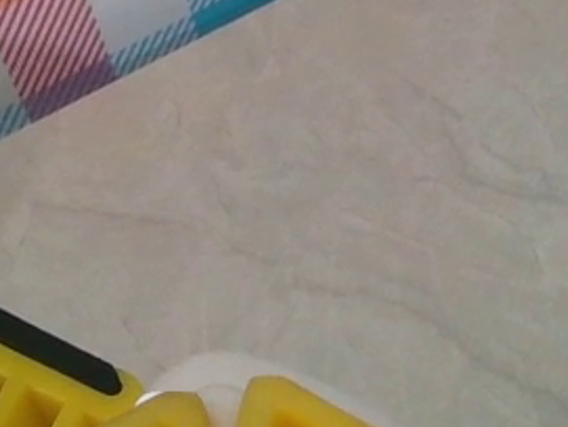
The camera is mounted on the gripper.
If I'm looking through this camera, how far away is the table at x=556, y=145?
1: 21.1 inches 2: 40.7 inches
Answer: 1
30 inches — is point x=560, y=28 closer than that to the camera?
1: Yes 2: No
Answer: 1
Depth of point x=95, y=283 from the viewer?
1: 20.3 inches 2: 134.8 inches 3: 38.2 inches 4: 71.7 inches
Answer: 1
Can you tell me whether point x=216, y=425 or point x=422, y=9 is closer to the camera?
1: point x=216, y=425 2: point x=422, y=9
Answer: 1
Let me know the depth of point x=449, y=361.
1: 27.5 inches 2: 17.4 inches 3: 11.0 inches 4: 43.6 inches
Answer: 2
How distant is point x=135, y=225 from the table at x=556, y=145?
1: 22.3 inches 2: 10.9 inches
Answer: 2
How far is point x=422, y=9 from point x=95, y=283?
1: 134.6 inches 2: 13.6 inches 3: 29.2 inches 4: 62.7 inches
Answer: 2
